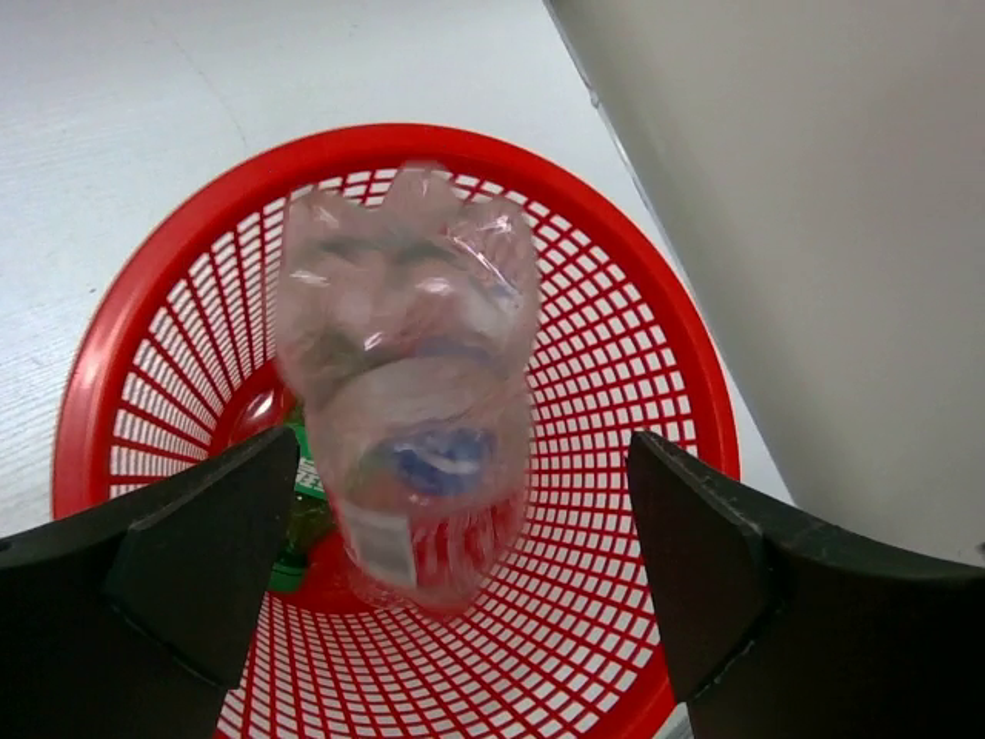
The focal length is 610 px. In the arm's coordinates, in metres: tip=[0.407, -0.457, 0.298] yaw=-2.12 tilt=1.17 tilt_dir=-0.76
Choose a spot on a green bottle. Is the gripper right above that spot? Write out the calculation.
Green bottle: at (310, 524)
Spot straight below the gripper: (284, 490)
Error right in the image ~ 0.009 m
Error up in the image ~ -0.020 m
Image right, in the arm's axes = (cos(yaw), sin(yaw)) = (cos(-2.12), sin(-2.12)) = (-0.522, -0.853)
Image up, in the arm's axes = (-sin(yaw), cos(yaw)) = (0.853, -0.522)
Move = error right * image right + error up * image up = 0.009 * (-0.522, -0.853) + (-0.020) * (0.853, -0.522) = (-0.022, 0.003) m
Goal = tip + move = (0.407, -0.457) + (-0.022, 0.003) = (0.385, -0.454) m
Length of the move = sqrt((-0.022)**2 + 0.003**2) = 0.022 m
Lined up (within 0.02 m)? 0.022 >= 0.02, so no
